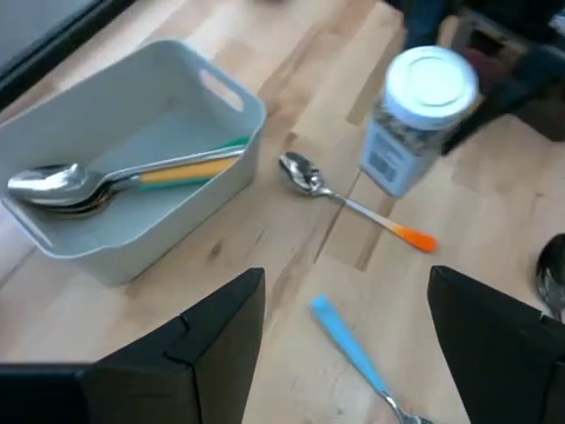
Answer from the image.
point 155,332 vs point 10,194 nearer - Point 155,332.
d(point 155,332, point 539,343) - 6.6 cm.
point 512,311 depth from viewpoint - 7.2 cm.
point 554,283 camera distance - 31.8 cm.
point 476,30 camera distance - 23.5 cm.
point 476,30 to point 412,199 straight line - 17.5 cm.
